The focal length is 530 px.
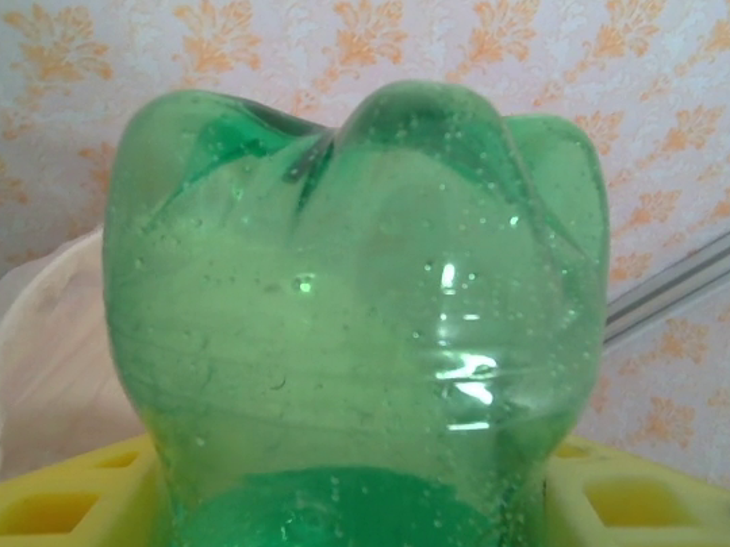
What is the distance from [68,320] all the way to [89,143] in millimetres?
144

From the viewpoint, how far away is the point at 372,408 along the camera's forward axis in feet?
0.215

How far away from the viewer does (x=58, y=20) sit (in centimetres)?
28.9

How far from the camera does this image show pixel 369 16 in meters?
0.330

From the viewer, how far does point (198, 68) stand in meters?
0.329

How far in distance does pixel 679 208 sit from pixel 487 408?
1.877 ft

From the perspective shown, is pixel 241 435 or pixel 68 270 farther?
pixel 68 270

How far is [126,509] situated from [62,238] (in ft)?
1.318

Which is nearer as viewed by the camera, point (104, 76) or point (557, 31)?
point (104, 76)

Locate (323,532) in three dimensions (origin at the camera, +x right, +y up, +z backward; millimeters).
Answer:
(-5, -31, -64)

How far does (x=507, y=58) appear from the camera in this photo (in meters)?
0.375

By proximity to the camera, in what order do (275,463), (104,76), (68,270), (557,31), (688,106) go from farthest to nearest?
(688,106) > (557,31) > (104,76) > (68,270) > (275,463)

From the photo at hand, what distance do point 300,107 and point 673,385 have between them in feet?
1.714

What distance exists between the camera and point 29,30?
0.948 feet

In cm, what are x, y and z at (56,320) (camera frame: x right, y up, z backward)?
(-15.3, -2.3, -25.7)

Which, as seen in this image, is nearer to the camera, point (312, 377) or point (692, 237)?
point (312, 377)

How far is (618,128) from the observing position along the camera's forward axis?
1.469 feet

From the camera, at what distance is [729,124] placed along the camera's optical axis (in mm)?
473

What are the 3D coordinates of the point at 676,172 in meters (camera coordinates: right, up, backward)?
(0.293, 0.096, -0.505)

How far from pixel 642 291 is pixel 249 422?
0.667 m

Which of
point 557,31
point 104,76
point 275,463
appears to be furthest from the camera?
point 557,31

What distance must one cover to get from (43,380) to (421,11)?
1.073 feet

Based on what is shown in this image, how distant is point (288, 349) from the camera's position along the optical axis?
0.067 metres
